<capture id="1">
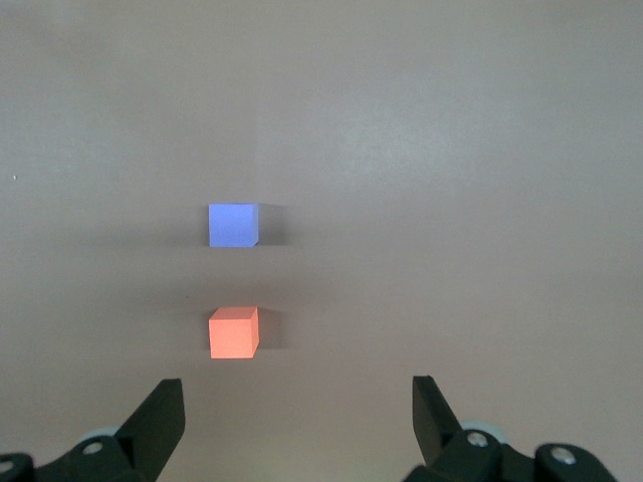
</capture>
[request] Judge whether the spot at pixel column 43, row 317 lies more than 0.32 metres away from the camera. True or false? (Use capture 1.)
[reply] true
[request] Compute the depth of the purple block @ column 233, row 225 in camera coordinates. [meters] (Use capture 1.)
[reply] 0.542 metres
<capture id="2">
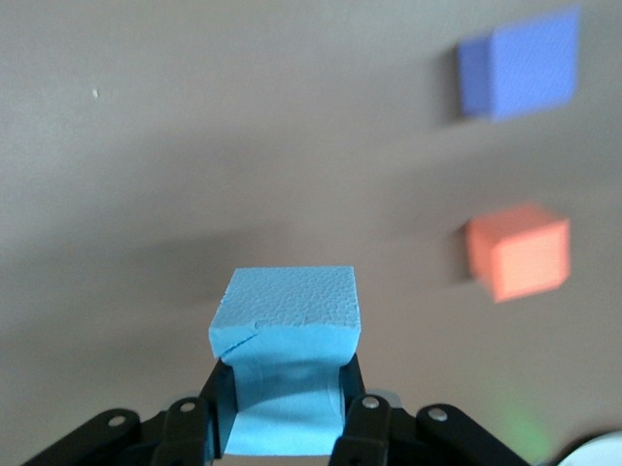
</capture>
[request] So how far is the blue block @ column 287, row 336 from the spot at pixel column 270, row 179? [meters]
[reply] 0.239 metres
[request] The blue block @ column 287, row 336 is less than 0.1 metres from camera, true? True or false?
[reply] false
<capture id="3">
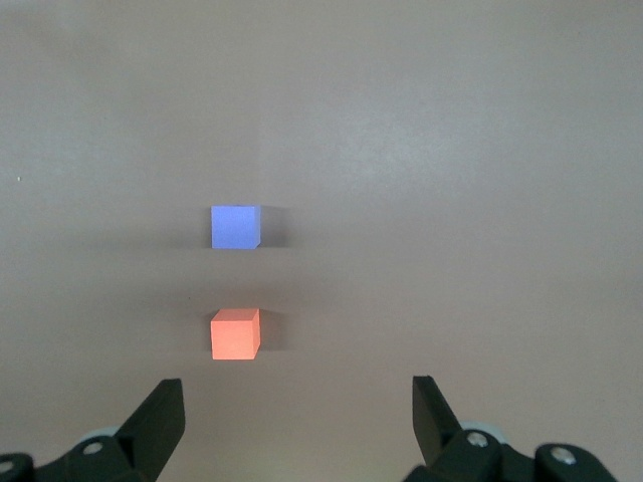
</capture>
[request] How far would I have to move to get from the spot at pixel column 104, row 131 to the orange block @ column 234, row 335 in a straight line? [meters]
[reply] 0.366 metres
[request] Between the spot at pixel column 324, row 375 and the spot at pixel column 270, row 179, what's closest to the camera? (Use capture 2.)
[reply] the spot at pixel column 324, row 375
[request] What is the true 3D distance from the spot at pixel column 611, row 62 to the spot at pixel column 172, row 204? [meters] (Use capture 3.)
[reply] 0.695 metres
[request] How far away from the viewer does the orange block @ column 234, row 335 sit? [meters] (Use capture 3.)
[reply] 0.573 metres
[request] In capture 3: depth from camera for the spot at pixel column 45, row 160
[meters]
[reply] 0.590 metres
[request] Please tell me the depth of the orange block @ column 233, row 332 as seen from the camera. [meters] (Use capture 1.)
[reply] 0.570 metres
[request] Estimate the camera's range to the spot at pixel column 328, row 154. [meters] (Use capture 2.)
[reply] 0.351 metres
